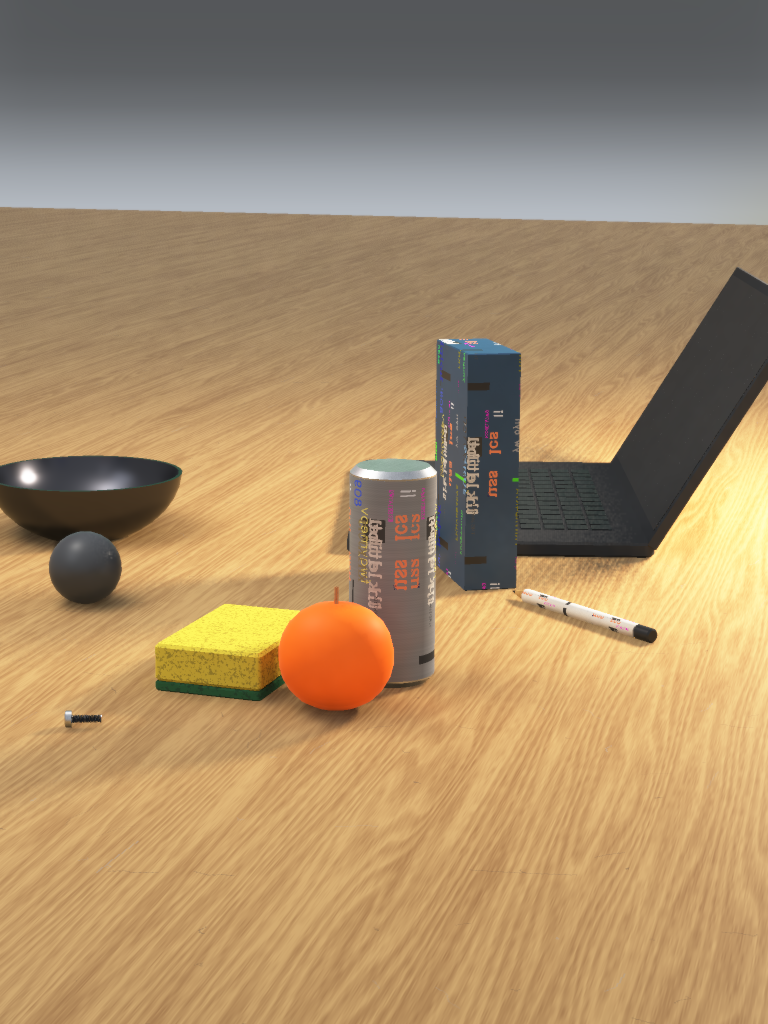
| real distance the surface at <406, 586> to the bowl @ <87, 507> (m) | 0.44 |
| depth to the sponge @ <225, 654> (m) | 1.21 |
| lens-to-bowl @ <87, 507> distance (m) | 1.58 |
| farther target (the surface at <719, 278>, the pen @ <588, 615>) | surface at <719, 278> |
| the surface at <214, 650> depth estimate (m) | 1.21 |
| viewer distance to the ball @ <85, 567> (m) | 1.41 |
